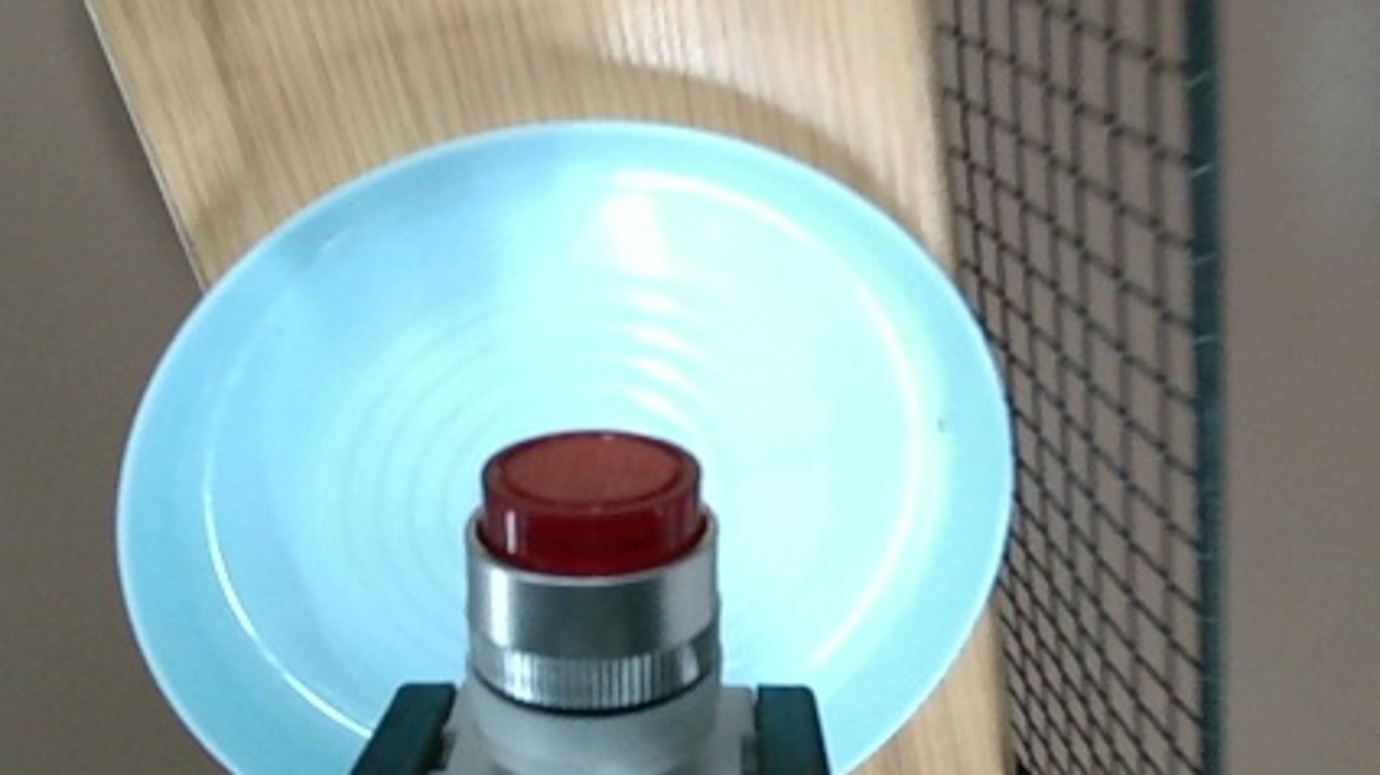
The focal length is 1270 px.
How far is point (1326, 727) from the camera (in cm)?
58.4
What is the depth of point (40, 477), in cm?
42.5
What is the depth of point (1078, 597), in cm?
26.1
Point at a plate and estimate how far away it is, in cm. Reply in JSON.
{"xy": [681, 284], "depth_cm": 26.4}
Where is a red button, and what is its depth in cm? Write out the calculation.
Location: (593, 503)
Endpoints: (483, 503), (698, 503)
Apparent span = 698 - 483 = 215 px
Real span ≈ 2.2 cm
Depth = focal length · real span / apparent span = 1270 · 2.2 / 215 = 13.0 cm
